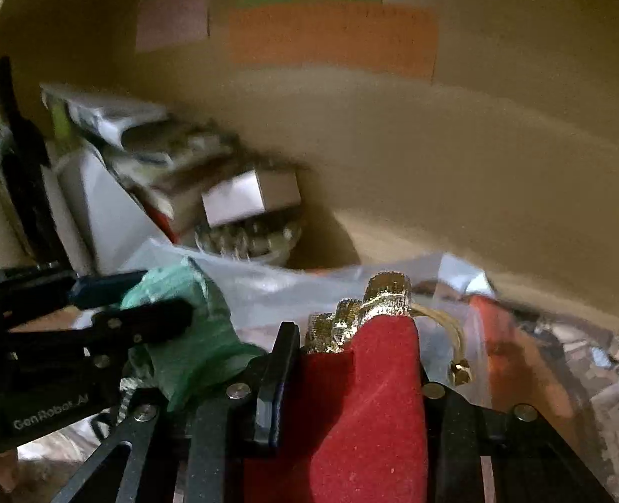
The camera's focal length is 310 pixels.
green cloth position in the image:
x=185, y=342
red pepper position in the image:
not found
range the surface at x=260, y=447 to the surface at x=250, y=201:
226 millimetres
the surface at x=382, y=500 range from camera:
53 millimetres
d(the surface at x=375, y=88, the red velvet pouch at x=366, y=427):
245 millimetres
